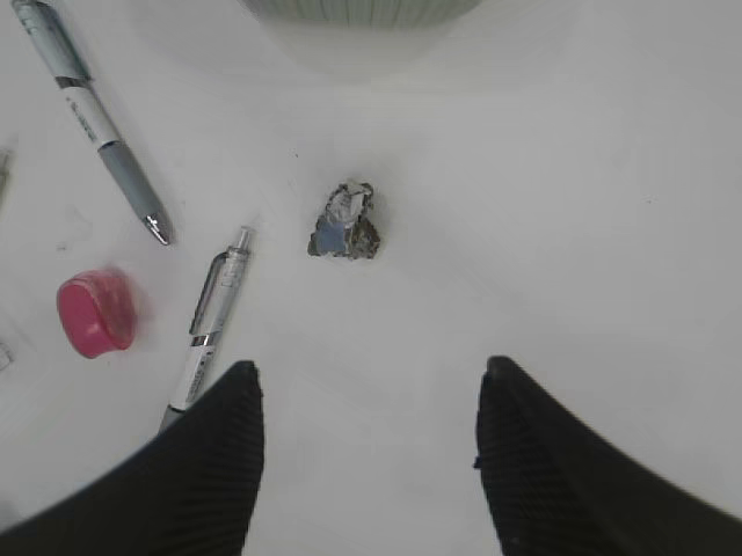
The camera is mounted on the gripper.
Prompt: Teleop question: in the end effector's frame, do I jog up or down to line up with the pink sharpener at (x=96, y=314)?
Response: down

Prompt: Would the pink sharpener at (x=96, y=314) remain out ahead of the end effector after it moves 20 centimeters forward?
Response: no

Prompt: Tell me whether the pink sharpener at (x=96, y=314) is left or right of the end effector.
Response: left

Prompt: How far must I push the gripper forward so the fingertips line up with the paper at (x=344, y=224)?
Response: around 0.139 meters

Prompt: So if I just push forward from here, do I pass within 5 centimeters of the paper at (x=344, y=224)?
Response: yes

